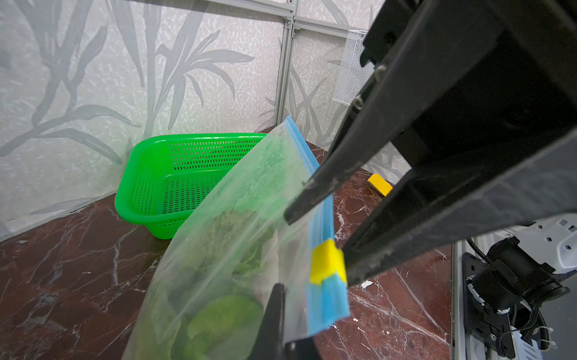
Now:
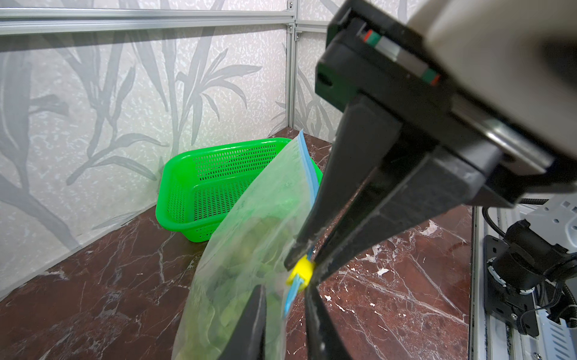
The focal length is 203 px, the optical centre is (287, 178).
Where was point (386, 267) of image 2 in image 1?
[370, 280]
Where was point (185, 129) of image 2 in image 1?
[162, 110]
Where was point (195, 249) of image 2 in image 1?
[160, 247]
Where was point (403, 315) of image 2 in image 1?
[386, 332]
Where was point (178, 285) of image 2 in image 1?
[134, 289]
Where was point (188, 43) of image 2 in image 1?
[176, 13]
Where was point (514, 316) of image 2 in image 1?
[493, 336]
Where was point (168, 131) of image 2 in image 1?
[142, 109]
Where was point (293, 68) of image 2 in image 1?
[287, 65]
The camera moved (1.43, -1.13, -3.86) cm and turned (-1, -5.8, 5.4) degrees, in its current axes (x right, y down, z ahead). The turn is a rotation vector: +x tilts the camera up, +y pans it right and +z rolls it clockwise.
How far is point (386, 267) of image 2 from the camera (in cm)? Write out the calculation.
Match in image 1: (370, 280)
Lens distortion: small, but non-square pixels can throw off triangulation
Depth ≈ 43.3 cm
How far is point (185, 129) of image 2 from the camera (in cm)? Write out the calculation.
Match in image 1: (162, 110)
Lens distortion: small
Corrected for the turn = (162, 110) rotated by (1, 5.8, -5.4) degrees = (183, 121)
Disparity in y = 121 - 129 = -8 px, too small to triangulate
Depth ≈ 58.7 cm
